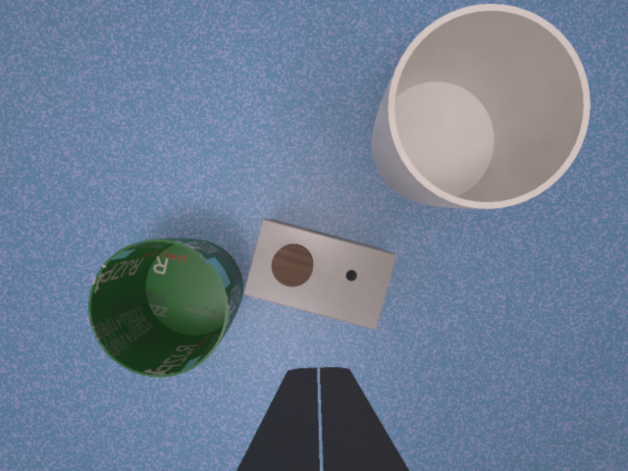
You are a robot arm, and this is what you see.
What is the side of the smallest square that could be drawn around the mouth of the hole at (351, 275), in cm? 0.6 centimeters
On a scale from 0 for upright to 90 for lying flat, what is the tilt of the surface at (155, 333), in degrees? 5°
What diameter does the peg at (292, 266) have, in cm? 1.9 centimeters
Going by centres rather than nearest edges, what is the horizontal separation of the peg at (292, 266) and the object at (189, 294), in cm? 6.4 centimeters
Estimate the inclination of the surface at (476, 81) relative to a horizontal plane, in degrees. 85°
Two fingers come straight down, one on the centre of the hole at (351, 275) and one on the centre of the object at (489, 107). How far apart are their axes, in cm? 8.9 centimeters
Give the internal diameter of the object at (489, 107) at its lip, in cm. 7.6 centimeters
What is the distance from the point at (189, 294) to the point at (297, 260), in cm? 8.6 centimeters
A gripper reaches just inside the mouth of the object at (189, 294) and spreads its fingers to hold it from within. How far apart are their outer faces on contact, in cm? 6.2 centimeters
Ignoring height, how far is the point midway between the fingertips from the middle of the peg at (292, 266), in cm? 2.3 centimeters
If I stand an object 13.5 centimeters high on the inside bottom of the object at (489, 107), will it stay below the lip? no
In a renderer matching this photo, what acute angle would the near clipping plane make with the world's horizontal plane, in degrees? 3°
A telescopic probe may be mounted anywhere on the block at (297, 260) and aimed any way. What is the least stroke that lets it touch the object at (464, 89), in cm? 2.9 centimeters
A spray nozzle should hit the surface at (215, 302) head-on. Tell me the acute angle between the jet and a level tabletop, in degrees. 90°
